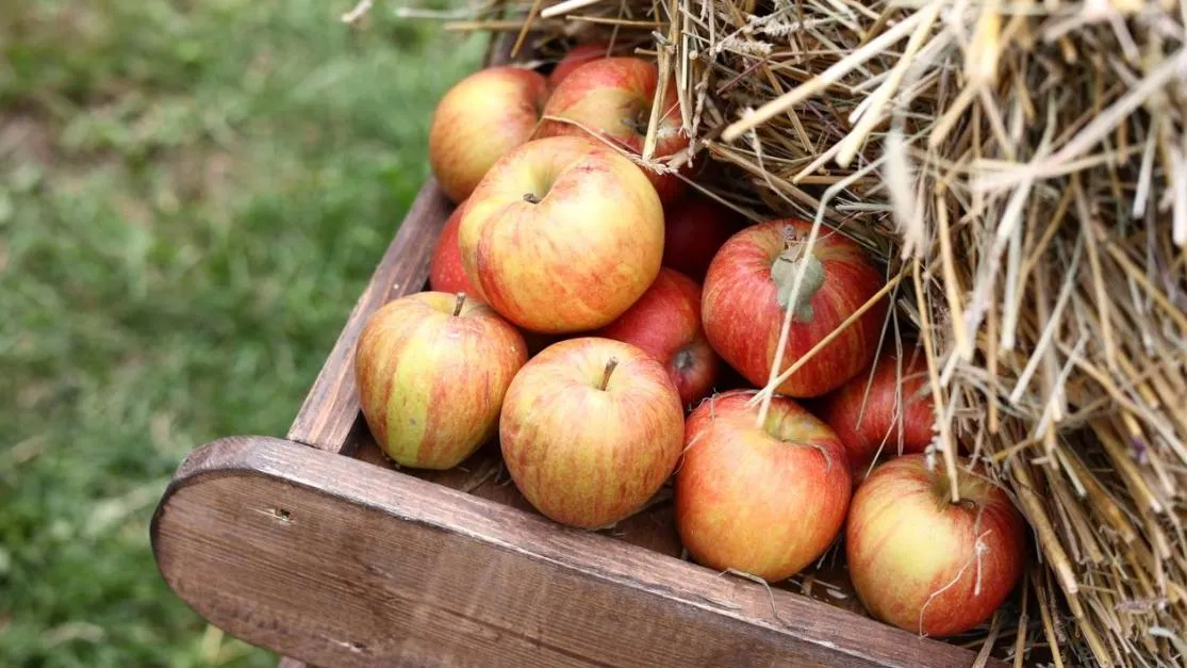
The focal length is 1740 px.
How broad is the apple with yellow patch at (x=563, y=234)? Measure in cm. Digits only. 8.0
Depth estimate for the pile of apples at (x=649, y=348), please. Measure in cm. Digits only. 71.0
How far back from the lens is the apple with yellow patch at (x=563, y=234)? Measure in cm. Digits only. 66.9
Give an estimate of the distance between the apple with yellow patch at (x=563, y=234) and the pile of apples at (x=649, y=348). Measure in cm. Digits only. 7.0
